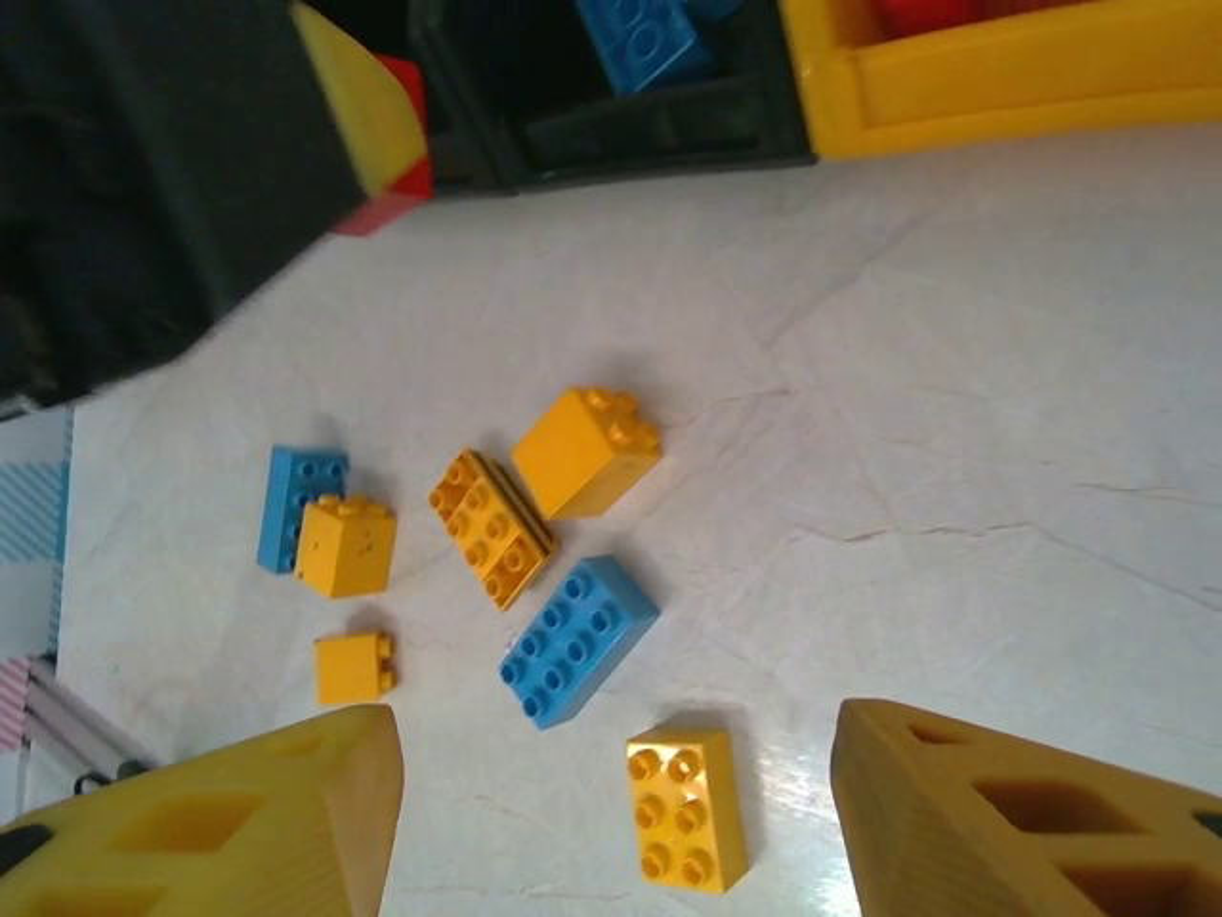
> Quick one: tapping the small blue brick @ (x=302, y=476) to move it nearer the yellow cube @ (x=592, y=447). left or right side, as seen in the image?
left
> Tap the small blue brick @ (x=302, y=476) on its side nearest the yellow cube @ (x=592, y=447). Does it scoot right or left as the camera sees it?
left
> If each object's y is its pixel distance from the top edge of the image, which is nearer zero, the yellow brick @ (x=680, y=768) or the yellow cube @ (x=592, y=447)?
the yellow cube
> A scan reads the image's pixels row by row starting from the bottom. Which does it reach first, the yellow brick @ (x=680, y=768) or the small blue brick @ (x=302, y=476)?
the yellow brick
